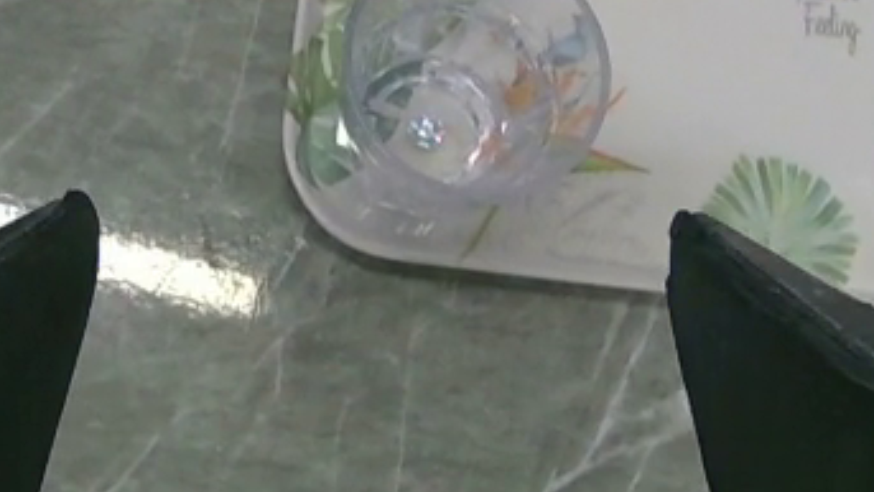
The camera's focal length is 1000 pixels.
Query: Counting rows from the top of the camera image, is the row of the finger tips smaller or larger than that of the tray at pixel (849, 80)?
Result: Larger
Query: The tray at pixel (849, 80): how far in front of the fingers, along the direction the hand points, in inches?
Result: Roughly 8.3 in
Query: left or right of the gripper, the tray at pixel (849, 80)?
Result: Right
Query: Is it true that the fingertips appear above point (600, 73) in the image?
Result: No
